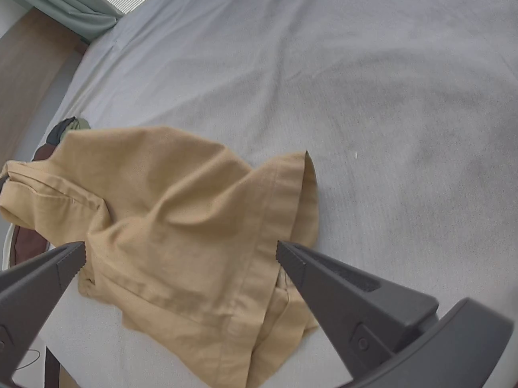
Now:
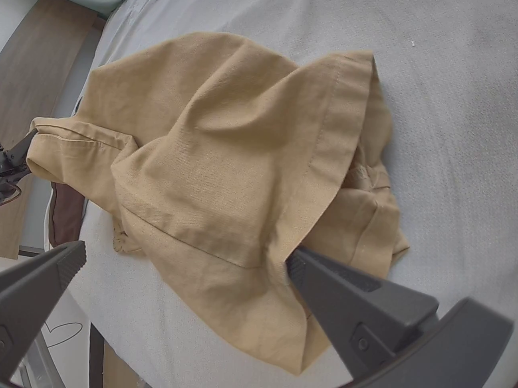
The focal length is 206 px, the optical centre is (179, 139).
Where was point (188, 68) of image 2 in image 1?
[157, 161]
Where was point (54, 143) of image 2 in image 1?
[27, 193]
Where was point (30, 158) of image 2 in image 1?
[2, 205]
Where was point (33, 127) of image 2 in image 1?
[6, 171]
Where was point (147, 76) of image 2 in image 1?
[121, 155]
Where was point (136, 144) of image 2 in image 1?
[108, 210]
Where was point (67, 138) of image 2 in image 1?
[40, 193]
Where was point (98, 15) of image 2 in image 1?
[81, 39]
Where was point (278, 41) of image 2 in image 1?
[240, 129]
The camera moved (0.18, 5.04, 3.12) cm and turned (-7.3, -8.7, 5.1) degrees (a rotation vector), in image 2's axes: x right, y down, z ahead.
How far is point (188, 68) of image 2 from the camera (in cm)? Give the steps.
Match in image 1: (157, 161)
Lens distortion: small
With the camera's turn undone = (157, 161) rotated by (7.3, 8.7, -5.1) degrees = (189, 135)
Disparity in y = 135 − 68 = 67 px
Pixels from centre = 135 − 139 = -4 px
Depth = (focal length × move down − pixels from centre × move ahead) / disparity = (206 × 5.04 − (-4) × 3.12) / 67 = (1038.24 − (-12.48)) / 67 = 1050.72 / 67 = 15.7 cm
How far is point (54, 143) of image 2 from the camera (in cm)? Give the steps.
Match in image 1: (27, 193)
Lens distortion: too large to triangulate
Estimated depth ≈ 25.0 cm
